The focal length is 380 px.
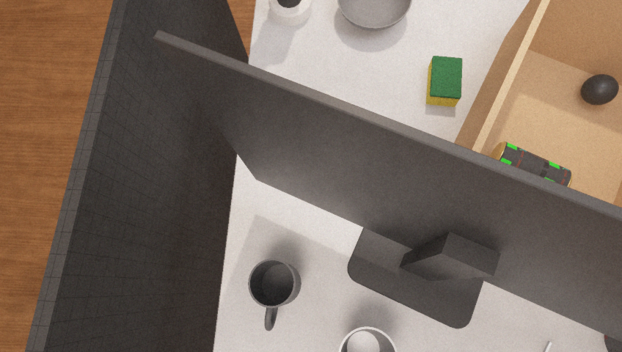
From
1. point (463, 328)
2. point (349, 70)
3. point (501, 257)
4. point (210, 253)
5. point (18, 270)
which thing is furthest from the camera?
point (18, 270)

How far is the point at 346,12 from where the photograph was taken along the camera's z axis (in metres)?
0.796

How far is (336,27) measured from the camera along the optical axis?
0.809m

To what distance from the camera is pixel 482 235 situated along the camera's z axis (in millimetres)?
365

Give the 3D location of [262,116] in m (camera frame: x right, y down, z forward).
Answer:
(-0.042, -0.052, 0.327)

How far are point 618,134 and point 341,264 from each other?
1.874 ft

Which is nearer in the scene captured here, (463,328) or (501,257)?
(501,257)

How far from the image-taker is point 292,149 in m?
0.380

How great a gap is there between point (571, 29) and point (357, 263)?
1.869 ft

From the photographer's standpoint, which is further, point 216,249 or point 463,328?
point 216,249

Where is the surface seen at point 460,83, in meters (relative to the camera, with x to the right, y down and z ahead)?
(0.282, -0.174, 0.710)

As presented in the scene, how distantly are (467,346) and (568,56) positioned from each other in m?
0.578

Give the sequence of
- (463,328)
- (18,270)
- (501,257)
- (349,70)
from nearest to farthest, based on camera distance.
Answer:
(501,257)
(463,328)
(349,70)
(18,270)

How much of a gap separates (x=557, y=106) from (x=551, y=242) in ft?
1.777

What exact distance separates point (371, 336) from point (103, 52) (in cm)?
58.3

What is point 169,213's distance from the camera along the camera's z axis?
0.661 meters

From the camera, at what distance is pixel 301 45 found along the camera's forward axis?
0.801 metres

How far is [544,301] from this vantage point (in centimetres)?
51.1

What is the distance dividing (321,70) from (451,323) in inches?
21.05

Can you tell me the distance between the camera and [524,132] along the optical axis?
0.712m

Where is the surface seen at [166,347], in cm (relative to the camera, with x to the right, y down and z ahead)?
(-25.9, 30.7, 67.0)

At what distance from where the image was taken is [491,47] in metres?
0.772
